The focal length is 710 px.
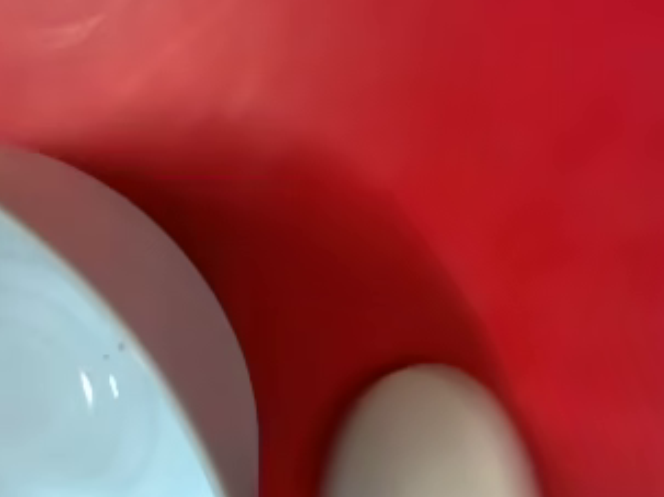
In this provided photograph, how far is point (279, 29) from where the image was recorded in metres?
0.116

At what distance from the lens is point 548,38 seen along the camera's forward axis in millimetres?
107

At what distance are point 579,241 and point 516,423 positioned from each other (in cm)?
3.1

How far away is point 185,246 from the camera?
127 millimetres

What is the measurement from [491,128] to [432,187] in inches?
0.48

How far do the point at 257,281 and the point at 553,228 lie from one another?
0.049 metres

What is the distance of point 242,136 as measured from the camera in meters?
0.121

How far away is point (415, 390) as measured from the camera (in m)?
0.120

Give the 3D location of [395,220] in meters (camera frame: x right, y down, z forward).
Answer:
(0.010, -0.004, 0.117)

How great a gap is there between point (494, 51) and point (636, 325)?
1.80 inches

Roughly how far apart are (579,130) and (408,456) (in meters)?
0.057

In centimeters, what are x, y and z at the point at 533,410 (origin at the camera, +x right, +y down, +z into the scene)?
(3.2, 2.6, 11.8)

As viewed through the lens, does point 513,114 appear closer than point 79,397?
Yes

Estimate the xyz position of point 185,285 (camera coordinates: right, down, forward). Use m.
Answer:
(-0.024, 0.006, 0.113)

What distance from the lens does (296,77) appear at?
0.383ft

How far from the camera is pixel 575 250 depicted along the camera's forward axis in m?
0.111

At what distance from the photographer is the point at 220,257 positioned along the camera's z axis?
0.415ft

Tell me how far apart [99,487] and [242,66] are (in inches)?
3.35

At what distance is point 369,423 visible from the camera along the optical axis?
12.2 centimetres
